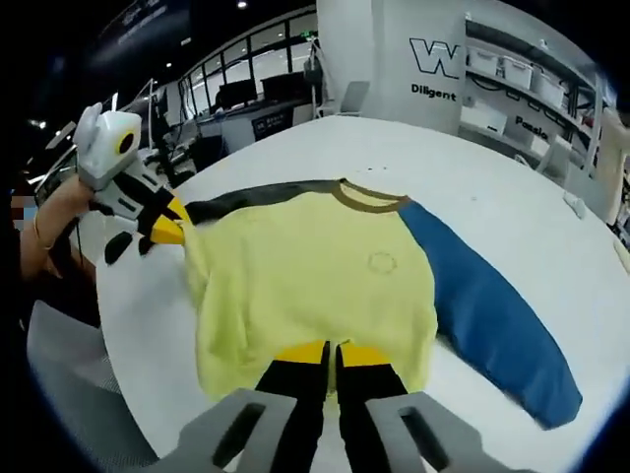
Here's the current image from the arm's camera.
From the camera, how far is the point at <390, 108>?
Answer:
2.00 meters
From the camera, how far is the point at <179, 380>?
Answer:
0.14 meters
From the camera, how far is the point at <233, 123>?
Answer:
1.77 meters
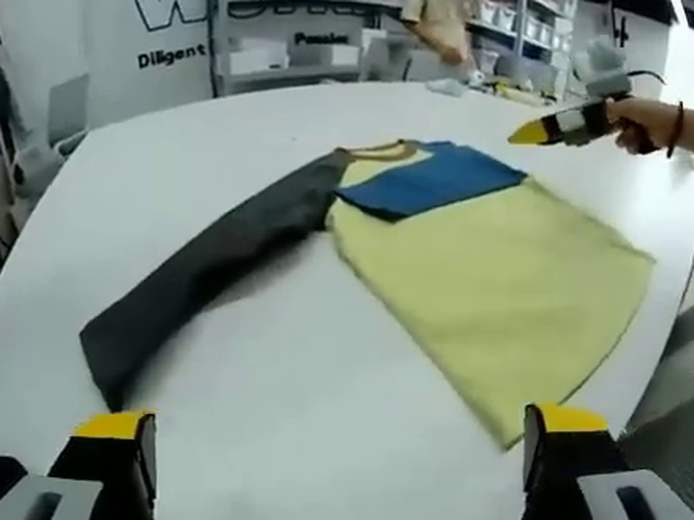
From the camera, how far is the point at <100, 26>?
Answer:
1.42 meters
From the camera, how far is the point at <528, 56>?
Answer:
3.07 meters
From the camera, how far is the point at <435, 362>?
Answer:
0.21 meters
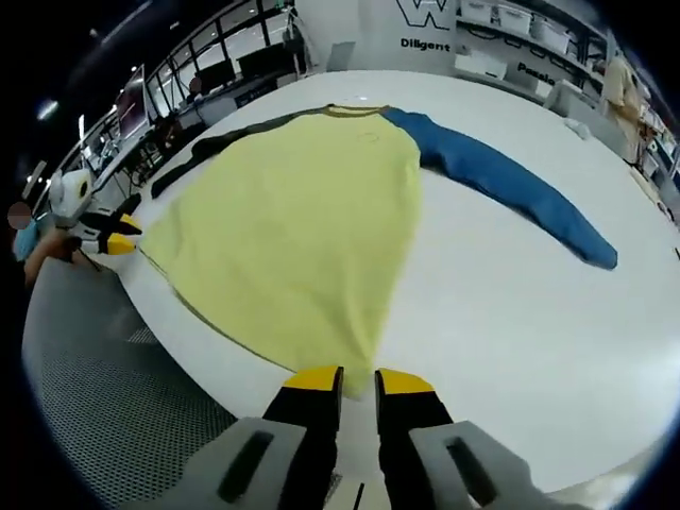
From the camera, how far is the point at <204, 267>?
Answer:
0.19 meters
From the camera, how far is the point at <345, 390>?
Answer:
0.12 meters
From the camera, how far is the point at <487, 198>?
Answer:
0.20 meters
